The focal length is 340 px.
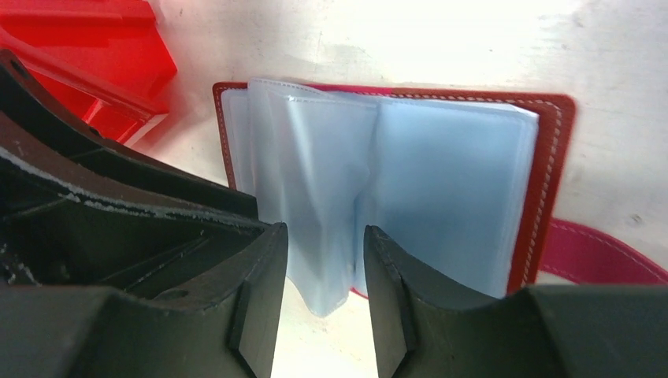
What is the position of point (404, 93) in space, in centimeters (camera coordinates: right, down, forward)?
(2.7, -3.6, 12.8)

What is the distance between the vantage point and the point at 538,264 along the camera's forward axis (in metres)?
0.122

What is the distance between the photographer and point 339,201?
14.9 centimetres

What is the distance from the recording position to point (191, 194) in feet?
0.507

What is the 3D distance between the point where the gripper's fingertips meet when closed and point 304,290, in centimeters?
4.0

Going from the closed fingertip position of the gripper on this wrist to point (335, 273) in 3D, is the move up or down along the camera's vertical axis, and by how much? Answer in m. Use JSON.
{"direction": "down", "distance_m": 0.022}

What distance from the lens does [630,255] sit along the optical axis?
0.103 metres

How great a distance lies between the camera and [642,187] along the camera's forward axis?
0.326ft

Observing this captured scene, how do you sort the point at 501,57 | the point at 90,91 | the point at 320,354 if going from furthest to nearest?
the point at 320,354, the point at 90,91, the point at 501,57

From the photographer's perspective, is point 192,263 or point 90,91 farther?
point 90,91

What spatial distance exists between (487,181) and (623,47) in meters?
0.051

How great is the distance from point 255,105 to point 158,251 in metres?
0.075

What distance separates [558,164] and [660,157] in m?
0.024

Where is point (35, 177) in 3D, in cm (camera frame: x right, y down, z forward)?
(-7.9, -0.3, 9.0)

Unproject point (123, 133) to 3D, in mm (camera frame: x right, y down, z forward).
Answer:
(-117, -31, 191)

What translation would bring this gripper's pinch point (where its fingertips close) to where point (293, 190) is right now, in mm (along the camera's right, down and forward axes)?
(-14, -17, 3)

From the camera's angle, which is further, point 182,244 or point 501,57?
point 182,244

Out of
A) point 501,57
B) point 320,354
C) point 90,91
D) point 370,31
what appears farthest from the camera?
point 320,354

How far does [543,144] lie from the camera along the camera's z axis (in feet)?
0.354

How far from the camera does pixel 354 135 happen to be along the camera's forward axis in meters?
0.140

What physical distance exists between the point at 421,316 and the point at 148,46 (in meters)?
0.201

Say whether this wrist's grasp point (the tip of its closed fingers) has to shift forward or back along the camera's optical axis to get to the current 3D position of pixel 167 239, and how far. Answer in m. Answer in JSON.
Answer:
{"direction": "back", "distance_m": 0.024}

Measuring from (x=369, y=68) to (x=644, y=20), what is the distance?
8.0cm

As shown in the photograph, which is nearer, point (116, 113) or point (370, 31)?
point (370, 31)

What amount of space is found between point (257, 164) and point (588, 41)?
0.133m

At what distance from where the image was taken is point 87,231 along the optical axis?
108 millimetres

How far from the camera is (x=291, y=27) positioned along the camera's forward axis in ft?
0.479
